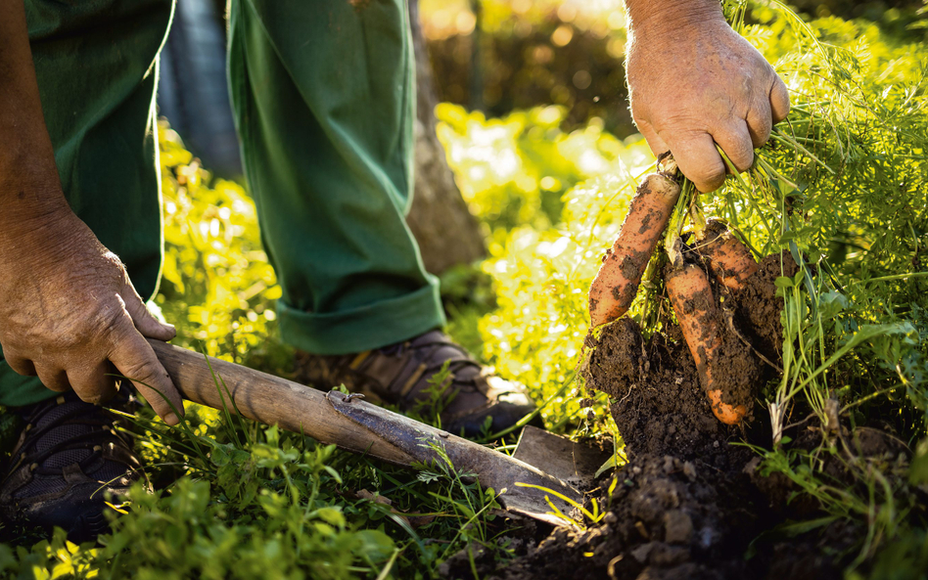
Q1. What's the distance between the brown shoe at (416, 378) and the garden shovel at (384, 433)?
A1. About 7.6 in.

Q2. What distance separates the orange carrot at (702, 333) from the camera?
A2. About 21.1 in.

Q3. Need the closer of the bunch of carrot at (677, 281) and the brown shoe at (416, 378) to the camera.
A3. The bunch of carrot.

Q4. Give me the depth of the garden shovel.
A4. About 22.3 in.

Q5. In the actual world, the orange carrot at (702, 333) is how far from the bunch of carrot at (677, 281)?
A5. About 1.8 in.

